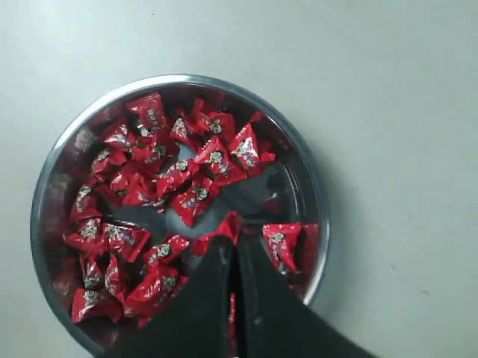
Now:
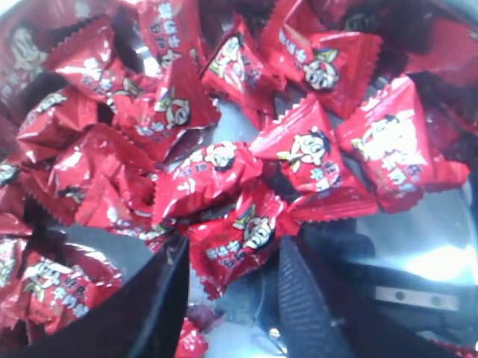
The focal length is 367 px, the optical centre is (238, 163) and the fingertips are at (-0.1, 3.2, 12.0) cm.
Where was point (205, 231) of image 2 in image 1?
[181, 197]
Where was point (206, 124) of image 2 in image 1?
[174, 153]
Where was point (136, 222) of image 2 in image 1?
[151, 198]
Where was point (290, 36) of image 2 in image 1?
[201, 115]
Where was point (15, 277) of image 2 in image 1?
[99, 234]
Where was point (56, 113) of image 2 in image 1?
[108, 159]
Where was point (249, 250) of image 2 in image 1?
[199, 201]
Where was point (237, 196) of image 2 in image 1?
[191, 180]
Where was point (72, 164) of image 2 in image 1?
[119, 179]
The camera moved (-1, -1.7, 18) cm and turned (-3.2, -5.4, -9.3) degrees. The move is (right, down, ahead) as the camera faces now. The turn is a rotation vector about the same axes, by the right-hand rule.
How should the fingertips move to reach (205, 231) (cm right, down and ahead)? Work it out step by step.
In image 1: (181, 197)
Lens distortion: small
With the camera's turn undone = (181, 197) rotated by (3.2, 5.4, 9.3) degrees = (213, 170)
Disparity in y = 170 - 231 = -61 px
Pixels from centre = 170 - 163 = 7 px
Depth = (focal length * move down - pixels from centre * move ahead) / disparity = (367 * (-1.7) - 7 * 18) / (-61) = (-623.9 - 126) / (-61) = -749.9 / (-61) = 12.3 cm
Right of the camera = (x - centre x) * depth / focal length = (205 - 238) * 12.3 / 367 = -1.1 cm
Down from the camera = (y - centre y) * depth / focal length = (231 - 163) * 12.3 / 367 = 2.3 cm
Offset = (right, down, depth) - fingertips = (-1.1, 2.3, 12.3) - (-0.1, 3.2, 12.0) = (-1.0, -0.9, 0.3) cm
Between the fingers? maybe
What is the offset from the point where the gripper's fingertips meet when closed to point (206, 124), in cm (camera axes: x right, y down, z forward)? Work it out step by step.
In image 1: (174, 153)
Lens distortion: small
With the camera's turn undone = (174, 153) rotated by (3.2, 5.4, 9.3) degrees = (213, 125)
Disparity in x = 213 - 206 = 7 px, too small to triangulate
Estimated depth ~ 13.2 cm
Right of the camera = (x - centre x) * depth / focal length = (206 - 238) * 13.2 / 367 = -1.2 cm
Down from the camera = (y - centre y) * depth / focal length = (124 - 163) * 13.2 / 367 = -1.4 cm
Offset = (right, down, depth) - fingertips = (-1.2, -1.4, 13.2) - (-0.1, 3.2, 12.0) = (-1.1, -4.6, 1.2) cm
Between the fingers? no
